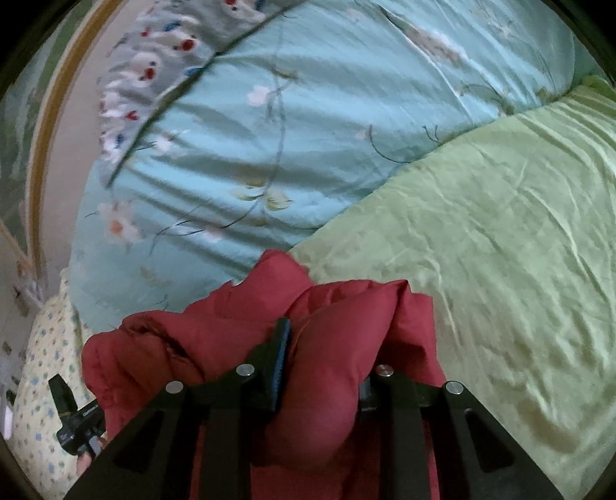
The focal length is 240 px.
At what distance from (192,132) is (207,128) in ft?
0.075

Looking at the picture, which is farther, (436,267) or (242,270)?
(242,270)

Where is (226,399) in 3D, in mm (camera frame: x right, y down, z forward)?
(-27, 43, 63)

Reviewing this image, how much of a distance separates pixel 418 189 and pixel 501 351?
196 mm

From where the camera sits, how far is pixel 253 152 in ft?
0.871

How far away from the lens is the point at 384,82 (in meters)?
0.219

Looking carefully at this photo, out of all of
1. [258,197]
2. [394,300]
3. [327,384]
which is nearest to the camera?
[327,384]

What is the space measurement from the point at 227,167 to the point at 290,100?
11.6cm

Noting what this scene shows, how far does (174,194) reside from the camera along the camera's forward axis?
0.937 ft

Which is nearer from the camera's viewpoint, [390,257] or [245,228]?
[390,257]

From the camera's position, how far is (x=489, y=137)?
0.213 meters

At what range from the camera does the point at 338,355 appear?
8.4cm

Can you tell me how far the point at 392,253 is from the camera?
24.5 centimetres

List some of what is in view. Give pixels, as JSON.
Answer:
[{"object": "yellow dotted pillow", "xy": [42, 384]}, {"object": "grey patterned pillow", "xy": [161, 50]}]

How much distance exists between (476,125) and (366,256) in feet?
0.807

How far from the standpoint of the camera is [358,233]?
0.924ft

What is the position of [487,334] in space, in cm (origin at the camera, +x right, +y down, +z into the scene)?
(13.8, 5.6, 14.3)

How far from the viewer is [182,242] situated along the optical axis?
33.4 centimetres
